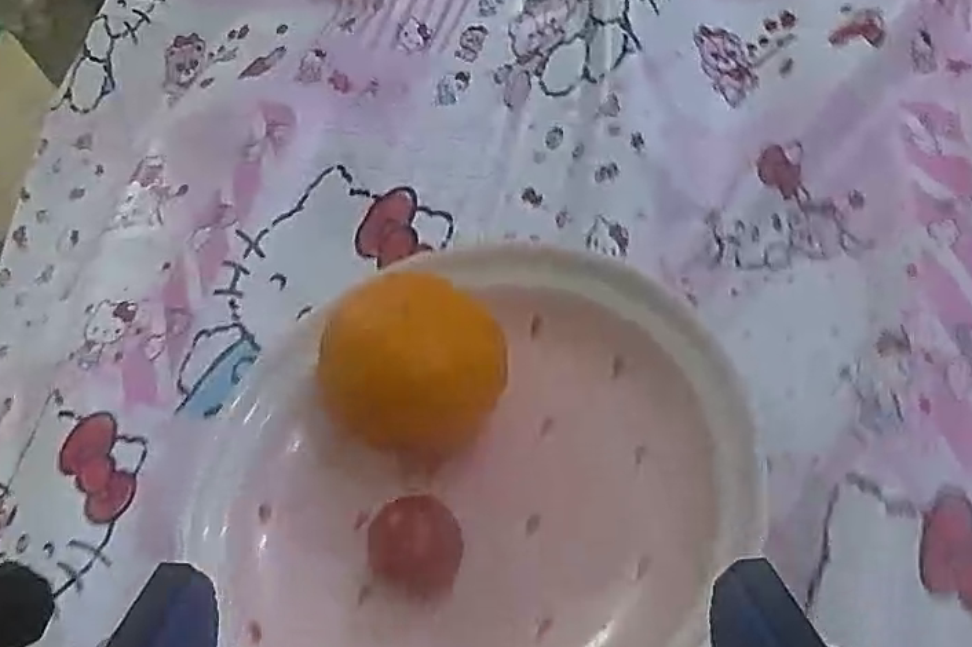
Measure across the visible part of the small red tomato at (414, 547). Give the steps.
True size ≈ 3.1 cm
Edges: (366, 547), (463, 547)
Size in pixels = 463 − 366 = 97 px
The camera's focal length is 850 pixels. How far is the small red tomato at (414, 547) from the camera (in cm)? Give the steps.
Distance = focal length × true size ÷ size in pixels = 850 × 3.1 ÷ 97 = 27.2 cm
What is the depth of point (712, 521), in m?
0.24
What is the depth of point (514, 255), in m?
0.31
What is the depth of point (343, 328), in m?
0.28
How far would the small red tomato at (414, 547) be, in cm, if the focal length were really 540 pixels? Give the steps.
Distance = focal length × true size ÷ size in pixels = 540 × 3.1 ÷ 97 = 17.3 cm
